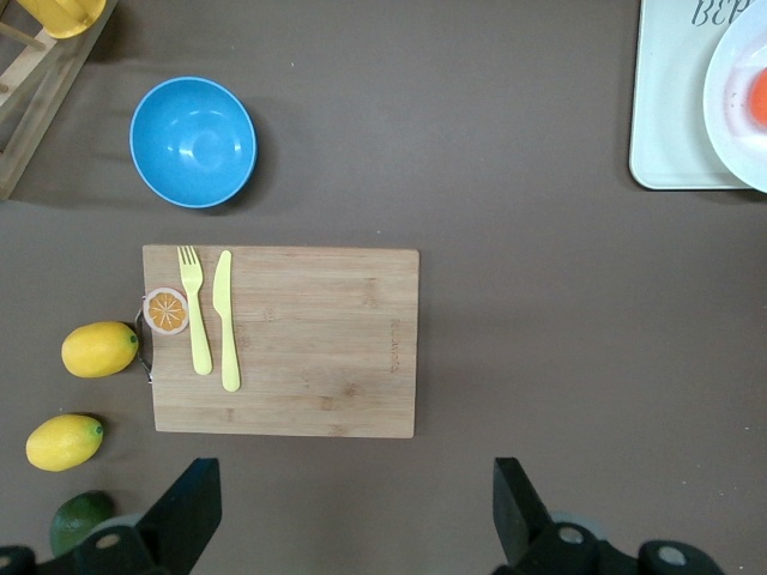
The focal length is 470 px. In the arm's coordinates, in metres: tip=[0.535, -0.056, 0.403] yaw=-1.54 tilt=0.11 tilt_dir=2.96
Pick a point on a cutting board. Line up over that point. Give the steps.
Cutting board: at (284, 342)
Going straight down, the gripper lands at: (386, 279)
Gap right in the picture: about -0.124 m
Gap up in the picture: about -0.073 m
Picture right, in the arm's axes = (cos(yaw), sin(yaw)) = (cos(-1.54), sin(-1.54)) = (0.031, -1.000)
Picture up, in the arm's axes = (-sin(yaw), cos(yaw)) = (1.000, 0.031)
Move = gap right * picture right + gap up * picture up = -0.124 * (0.031, -1.000) + (-0.073) * (1.000, 0.031) = (-0.077, 0.122) m
Goal = tip + move = (0.535, -0.056) + (-0.077, 0.122) = (0.458, 0.066) m
Length of the move = sqrt((-0.077)^2 + 0.122^2) = 0.144 m
Lined up before the move (within 0.02 m)? 0.144 >= 0.02, so no
